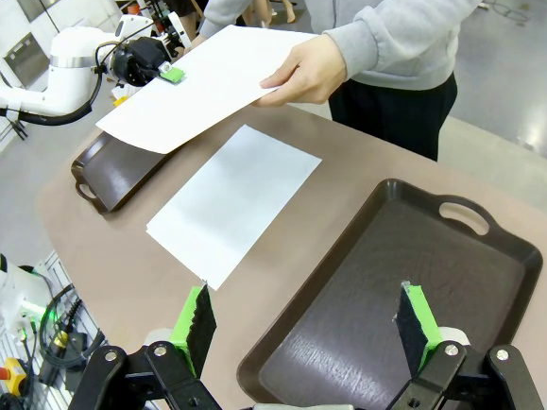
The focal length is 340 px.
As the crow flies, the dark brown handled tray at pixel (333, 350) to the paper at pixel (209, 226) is 12 in.
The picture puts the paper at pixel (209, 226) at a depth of 23 in.
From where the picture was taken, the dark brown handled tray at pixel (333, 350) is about 17 in away.
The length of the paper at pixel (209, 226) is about 12 in.
